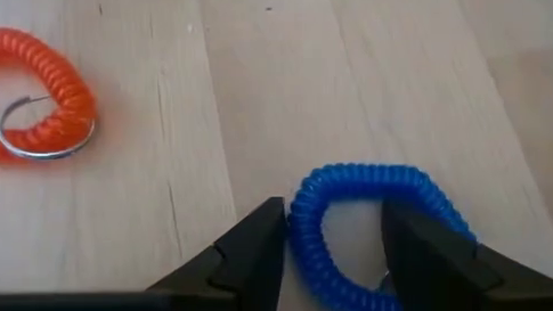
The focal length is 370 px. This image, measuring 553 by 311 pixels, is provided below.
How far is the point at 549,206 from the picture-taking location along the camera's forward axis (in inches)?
3.73

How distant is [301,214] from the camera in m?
0.096

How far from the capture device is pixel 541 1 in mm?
111

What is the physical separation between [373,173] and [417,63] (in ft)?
0.122

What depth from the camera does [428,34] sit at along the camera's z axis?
0.358ft

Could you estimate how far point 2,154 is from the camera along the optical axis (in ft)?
0.343

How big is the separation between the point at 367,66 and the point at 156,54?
0.063 m

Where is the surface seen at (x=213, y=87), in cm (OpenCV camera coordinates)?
(-1.8, -2.0, 10.7)

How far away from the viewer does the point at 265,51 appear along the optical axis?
10.9 centimetres

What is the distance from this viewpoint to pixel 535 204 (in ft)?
0.312

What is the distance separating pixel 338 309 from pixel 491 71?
0.266ft

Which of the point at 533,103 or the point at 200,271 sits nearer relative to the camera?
the point at 200,271

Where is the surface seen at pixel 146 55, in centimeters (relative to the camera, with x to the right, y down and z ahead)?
(-3.8, -3.0, 11.1)

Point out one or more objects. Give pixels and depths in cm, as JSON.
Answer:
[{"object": "red coil", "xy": [14, 90], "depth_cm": 11.1}]

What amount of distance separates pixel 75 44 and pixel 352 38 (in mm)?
82

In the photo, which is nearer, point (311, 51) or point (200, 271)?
point (200, 271)

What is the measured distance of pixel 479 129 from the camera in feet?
0.332
